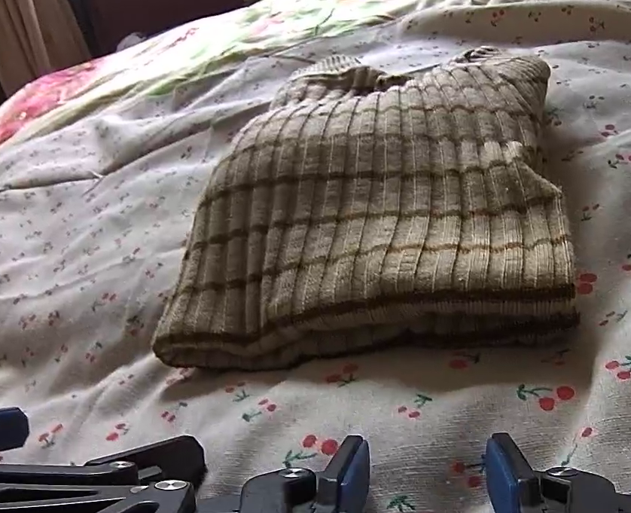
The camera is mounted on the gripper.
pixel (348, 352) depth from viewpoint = 223 mm
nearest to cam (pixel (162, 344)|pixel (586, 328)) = pixel (586, 328)
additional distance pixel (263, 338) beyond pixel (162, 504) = 152 mm
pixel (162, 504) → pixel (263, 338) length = 152 mm
